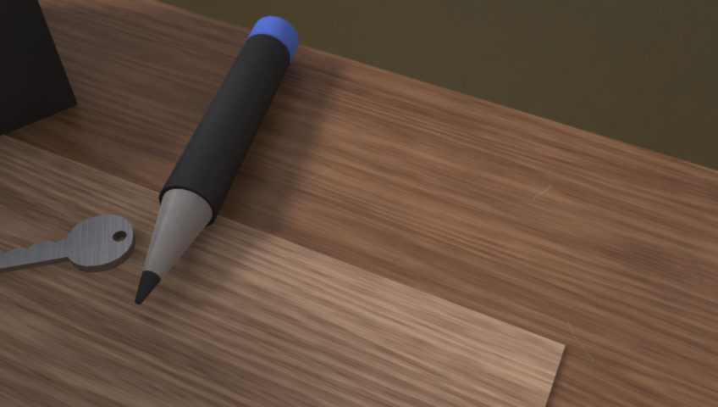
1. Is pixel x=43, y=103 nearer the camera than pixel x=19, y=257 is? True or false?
false
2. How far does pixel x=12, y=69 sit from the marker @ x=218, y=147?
0.075 metres
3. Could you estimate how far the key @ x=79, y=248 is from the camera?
0.205 metres
